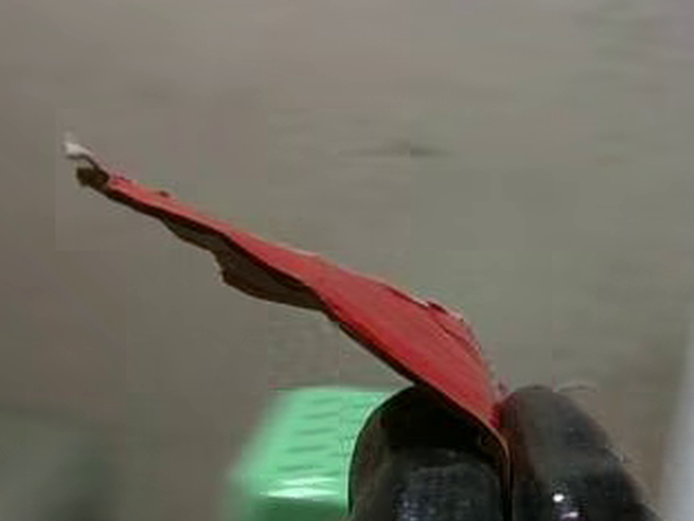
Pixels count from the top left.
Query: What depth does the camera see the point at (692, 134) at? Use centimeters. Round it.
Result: 88
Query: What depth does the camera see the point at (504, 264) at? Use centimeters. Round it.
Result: 97
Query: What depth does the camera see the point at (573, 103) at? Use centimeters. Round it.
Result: 91
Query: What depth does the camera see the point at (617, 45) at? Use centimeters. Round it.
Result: 89
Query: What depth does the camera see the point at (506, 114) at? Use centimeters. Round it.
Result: 94
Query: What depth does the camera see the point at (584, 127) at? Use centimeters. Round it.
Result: 91
